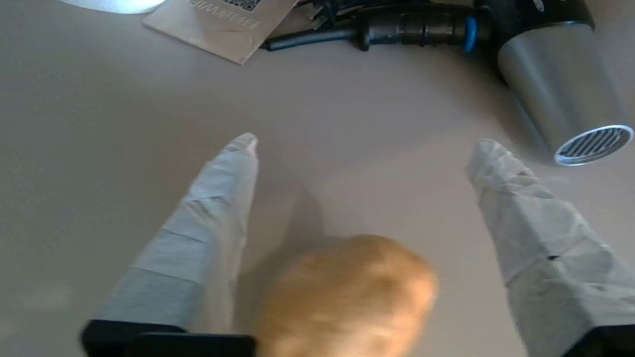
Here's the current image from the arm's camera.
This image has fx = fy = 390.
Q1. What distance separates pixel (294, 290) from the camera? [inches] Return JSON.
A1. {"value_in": 8.0}

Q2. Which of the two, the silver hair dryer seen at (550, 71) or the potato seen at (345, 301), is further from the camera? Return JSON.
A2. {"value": "silver hair dryer"}

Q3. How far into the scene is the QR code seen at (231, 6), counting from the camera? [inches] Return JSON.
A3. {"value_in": 14.8}

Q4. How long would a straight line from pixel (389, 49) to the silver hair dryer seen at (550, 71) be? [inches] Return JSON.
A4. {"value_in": 5.7}

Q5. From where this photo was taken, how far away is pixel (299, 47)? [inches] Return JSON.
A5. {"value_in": 14.5}

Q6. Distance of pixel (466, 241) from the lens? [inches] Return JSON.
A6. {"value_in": 10.2}

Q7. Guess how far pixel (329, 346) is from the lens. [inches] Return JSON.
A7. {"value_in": 7.2}

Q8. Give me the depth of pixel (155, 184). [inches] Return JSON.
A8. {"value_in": 10.9}

